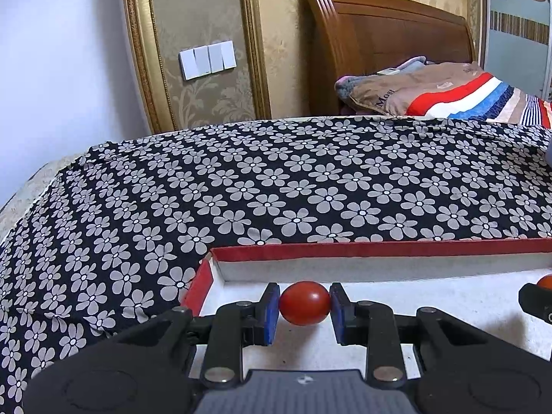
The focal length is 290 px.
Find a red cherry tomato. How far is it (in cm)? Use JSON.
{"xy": [306, 300], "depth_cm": 13.1}
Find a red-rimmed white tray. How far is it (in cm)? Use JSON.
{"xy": [472, 280], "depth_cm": 19.2}
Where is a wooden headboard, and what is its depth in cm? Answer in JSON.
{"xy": [367, 32], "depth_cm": 101.6}
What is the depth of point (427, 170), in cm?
32.7
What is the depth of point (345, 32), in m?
0.938
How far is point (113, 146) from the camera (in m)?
0.449
